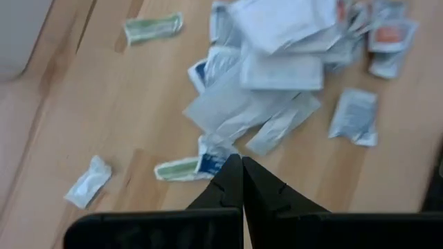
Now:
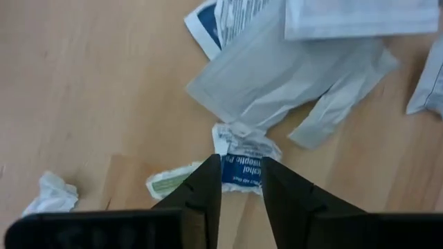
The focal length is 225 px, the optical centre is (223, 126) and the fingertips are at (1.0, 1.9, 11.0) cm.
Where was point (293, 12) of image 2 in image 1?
[243, 74]
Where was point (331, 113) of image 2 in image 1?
[273, 133]
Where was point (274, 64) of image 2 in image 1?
[235, 101]
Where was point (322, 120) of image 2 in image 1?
[267, 137]
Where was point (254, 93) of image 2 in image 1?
[224, 117]
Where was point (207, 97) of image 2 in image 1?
[196, 118]
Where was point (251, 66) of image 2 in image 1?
[222, 101]
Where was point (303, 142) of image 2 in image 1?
[256, 150]
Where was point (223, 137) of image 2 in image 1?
[204, 143]
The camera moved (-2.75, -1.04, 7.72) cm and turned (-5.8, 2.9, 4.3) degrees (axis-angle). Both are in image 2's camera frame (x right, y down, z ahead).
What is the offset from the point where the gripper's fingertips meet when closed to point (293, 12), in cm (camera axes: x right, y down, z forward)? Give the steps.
Match in image 1: (243, 74)
Lens distortion: small
Corrected for the turn = (243, 74) rotated by (5.8, -2.9, -4.3) degrees = (227, 49)
Parallax in x = 227 - 293 = -66 px
Pixels from centre = 227 - 223 = 4 px
Depth = (focal length * move right - pixels from centre * move ahead) / parallax = (225 * (-2.75) - 4 * 7.72) / (-66) = (-618.75 - 30.88) / (-66) = -649.63 / (-66) = 9.8 cm
Right of the camera = (x - centre x) * depth / focal length = (293 - 223) * 9.8 / 225 = 3.0 cm
Down from the camera = (y - centre y) * depth / focal length = (12 - 126) * 9.8 / 225 = -5.0 cm
From the fingertips = (right, down, depth) - fingertips = (3.0, -5.0, 9.8) - (1.0, 1.9, 11.0) = (2.0, -6.9, -1.2) cm
Between the fingers? no
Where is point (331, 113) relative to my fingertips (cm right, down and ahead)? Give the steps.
Match in image 1: (273, 133)
Lens distortion: small
Corrected for the turn = (273, 133) rotated by (5.8, -2.9, -4.3) degrees = (261, 107)
Parallax in x = 261 - 331 = -70 px
Pixels from centre = 261 - 223 = 38 px
Depth = (focal length * move right - pixels from centre * move ahead) / parallax = (225 * (-2.75) - 38 * 7.72) / (-70) = (-618.75 - 293.36) / (-70) = -912.11 / (-70) = 13.0 cm
Right of the camera = (x - centre x) * depth / focal length = (331 - 223) * 13.0 / 225 = 6.2 cm
Down from the camera = (y - centre y) * depth / focal length = (113 - 126) * 13.0 / 225 = -0.8 cm
From the fingertips = (right, down, depth) - fingertips = (6.2, -0.8, 13.0) - (1.0, 1.9, 11.0) = (5.2, -2.7, 2.0) cm
Between the fingers? no
